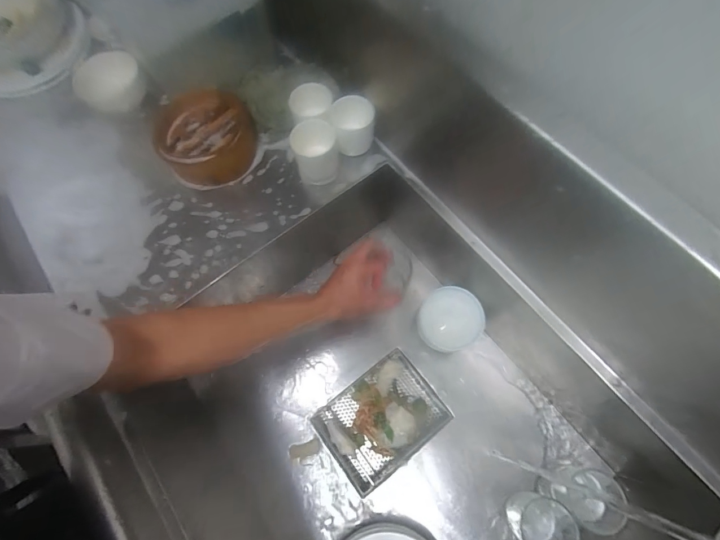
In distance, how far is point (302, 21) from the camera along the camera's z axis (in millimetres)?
558

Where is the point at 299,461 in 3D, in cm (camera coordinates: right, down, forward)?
(-10.5, 32.8, 60.6)

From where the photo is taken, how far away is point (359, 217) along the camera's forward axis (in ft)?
2.214

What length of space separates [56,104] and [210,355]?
0.603 metres

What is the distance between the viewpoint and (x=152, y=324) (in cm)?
38.8

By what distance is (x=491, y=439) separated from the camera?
24.05 inches

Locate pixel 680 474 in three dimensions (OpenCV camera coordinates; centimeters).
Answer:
(47.7, 30.4, 53.4)

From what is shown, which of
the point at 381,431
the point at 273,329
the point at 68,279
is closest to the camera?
the point at 273,329

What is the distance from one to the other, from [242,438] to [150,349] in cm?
30.6

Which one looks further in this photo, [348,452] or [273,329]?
[348,452]

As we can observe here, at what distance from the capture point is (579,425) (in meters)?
0.608

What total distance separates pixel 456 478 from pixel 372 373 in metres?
0.225

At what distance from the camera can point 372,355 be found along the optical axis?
2.149ft

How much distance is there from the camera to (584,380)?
60.1 cm

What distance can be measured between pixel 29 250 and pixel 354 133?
0.510 meters

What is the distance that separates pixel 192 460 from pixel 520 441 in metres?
0.549

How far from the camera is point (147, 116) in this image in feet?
2.116

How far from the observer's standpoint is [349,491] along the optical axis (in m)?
0.593

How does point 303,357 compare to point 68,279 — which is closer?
point 68,279

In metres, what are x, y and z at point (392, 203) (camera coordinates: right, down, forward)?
(0.060, -0.123, 0.644)

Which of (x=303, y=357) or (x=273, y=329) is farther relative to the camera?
(x=303, y=357)

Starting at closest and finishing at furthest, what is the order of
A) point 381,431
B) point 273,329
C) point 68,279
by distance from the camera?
1. point 273,329
2. point 68,279
3. point 381,431

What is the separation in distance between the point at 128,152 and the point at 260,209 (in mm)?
300
